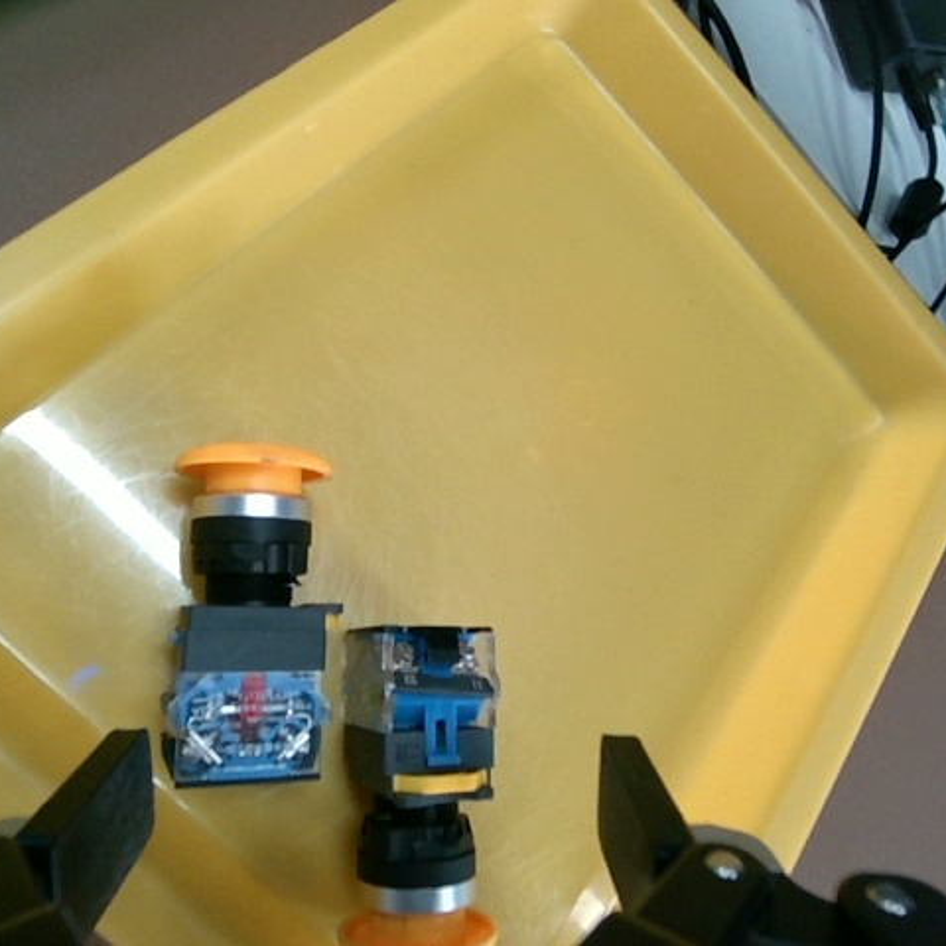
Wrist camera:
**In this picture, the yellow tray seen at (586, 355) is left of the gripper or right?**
right

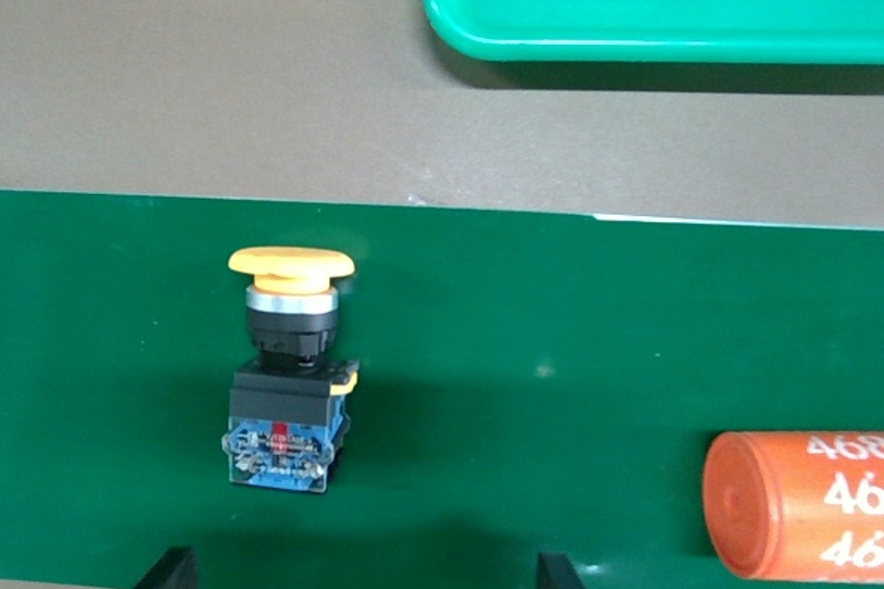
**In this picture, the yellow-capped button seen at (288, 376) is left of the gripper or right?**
left

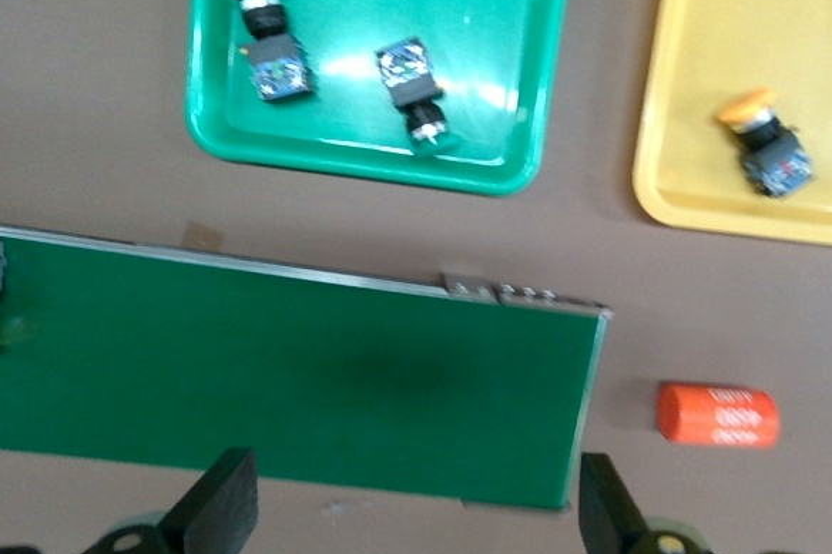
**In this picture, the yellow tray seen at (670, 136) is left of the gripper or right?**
right

